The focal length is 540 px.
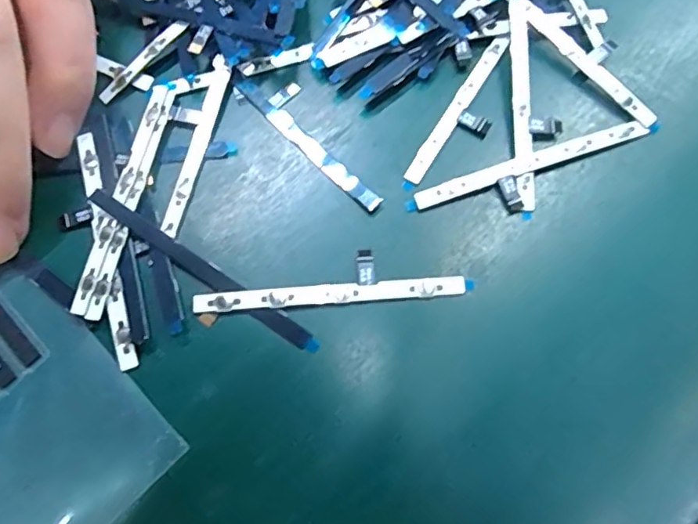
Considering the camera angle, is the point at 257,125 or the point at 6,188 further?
the point at 257,125

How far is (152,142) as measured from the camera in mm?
131

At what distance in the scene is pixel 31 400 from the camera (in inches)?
4.48

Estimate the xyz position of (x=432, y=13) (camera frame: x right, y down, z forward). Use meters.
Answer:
(0.020, -0.060, 0.132)

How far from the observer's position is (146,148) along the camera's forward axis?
0.13 metres

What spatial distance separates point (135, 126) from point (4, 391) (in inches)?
2.65

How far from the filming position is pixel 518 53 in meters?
0.13

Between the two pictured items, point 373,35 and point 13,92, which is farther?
point 373,35

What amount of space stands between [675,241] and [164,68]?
0.14 meters

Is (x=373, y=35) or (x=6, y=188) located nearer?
(x=6, y=188)

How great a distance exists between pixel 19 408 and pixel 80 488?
22 millimetres

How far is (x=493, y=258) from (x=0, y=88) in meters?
0.11

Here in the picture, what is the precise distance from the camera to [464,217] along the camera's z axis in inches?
4.95

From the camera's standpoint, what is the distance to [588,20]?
139mm

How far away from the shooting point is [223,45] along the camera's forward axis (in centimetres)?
13.6

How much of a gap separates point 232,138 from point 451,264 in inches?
2.43

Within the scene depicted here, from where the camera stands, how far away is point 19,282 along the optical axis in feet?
0.40

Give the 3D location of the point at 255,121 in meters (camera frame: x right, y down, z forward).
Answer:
(-0.023, -0.035, 0.136)

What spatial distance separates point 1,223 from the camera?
0.12 m

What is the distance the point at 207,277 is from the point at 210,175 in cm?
2.7

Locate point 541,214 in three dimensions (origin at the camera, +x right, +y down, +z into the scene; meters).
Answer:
(0.044, -0.011, 0.125)
